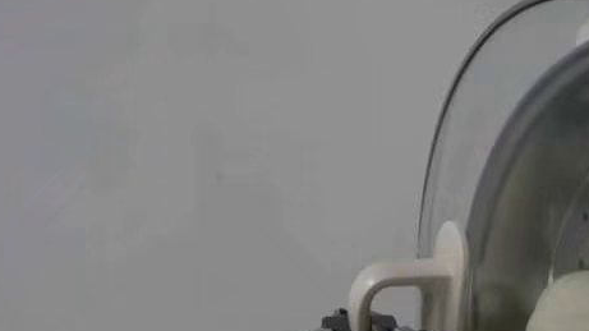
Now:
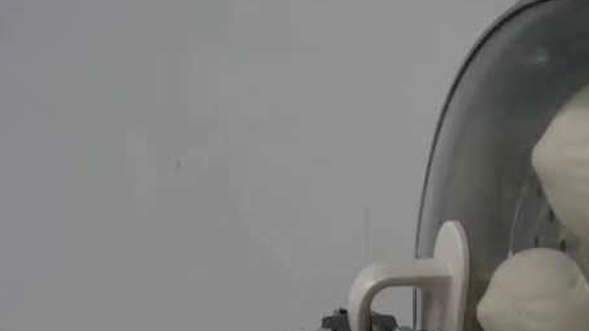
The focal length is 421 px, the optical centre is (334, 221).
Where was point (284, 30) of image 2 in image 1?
[326, 52]
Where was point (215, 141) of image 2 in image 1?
[255, 155]
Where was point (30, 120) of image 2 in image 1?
[78, 128]
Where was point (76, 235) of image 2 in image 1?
[115, 241]
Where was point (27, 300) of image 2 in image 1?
[64, 303]
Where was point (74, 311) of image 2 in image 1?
[109, 315]
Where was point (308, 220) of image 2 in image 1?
[341, 236]
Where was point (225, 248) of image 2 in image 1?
[259, 260]
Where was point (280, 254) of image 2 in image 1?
[312, 268]
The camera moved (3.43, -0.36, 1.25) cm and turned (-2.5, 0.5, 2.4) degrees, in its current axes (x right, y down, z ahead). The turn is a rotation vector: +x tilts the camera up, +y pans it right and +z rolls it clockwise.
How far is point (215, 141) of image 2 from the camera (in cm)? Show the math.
Match in image 1: (255, 155)
Lens distortion: small
Without the rotation = (255, 155) rotated by (2.5, -0.5, -2.4) degrees = (247, 139)
Parallax in x = 247 - 215 = 32 px
Pixels from centre = 247 - 334 = -87 px
Depth = (focal length * move right - pixels from centre * move ahead) / parallax = (421 * 3.43 - (-87) * 1.25) / 32 = (1444.03 - (-108.75)) / 32 = 1552.78 / 32 = 48.5 cm
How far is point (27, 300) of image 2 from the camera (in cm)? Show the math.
Match in image 1: (64, 303)
Lens distortion: small
Without the rotation = (64, 303) rotated by (2.5, -0.5, -2.4) degrees = (64, 296)
Parallax in x = 64 - 27 = 37 px
Pixels from centre = 64 - 334 = -270 px
Depth = (focal length * move right - pixels from centre * move ahead) / parallax = (421 * 3.43 - (-270) * 1.25) / 37 = (1444.03 - (-337.5)) / 37 = 1781.53 / 37 = 48.1 cm
